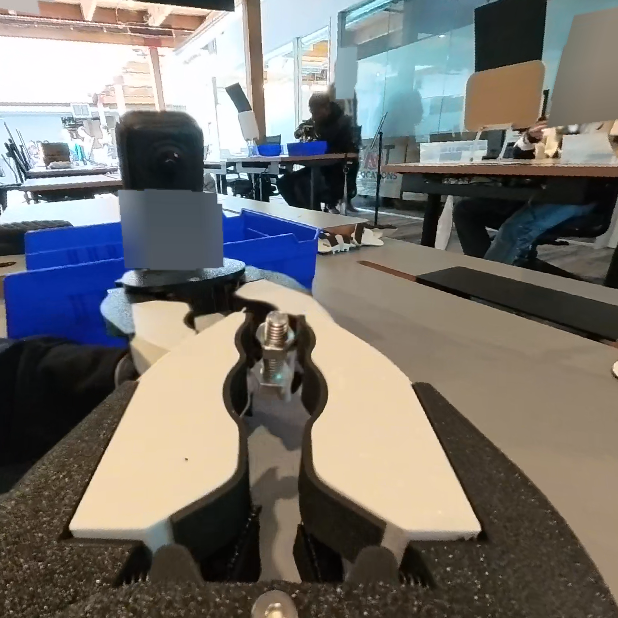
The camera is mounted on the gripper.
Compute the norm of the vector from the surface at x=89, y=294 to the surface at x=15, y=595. It comes to 12.1in.
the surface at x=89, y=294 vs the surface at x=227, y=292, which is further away Farther: the surface at x=89, y=294
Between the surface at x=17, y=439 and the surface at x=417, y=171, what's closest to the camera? The surface at x=17, y=439, it seems.
